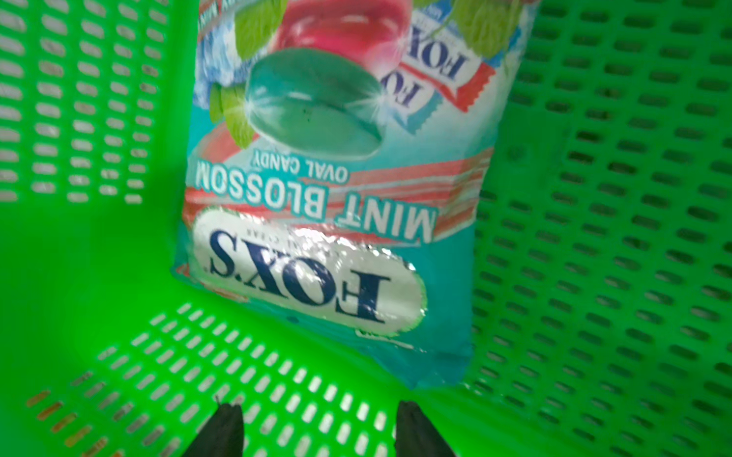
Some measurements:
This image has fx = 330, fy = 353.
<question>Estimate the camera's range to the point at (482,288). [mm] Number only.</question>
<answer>135</answer>
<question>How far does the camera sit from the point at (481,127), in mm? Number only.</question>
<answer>109</answer>
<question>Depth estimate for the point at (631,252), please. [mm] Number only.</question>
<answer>123</answer>
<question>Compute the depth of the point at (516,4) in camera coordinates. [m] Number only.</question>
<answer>0.10</answer>
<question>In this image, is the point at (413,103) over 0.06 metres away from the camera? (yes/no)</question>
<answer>yes</answer>
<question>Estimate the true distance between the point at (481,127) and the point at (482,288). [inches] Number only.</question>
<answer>2</answer>
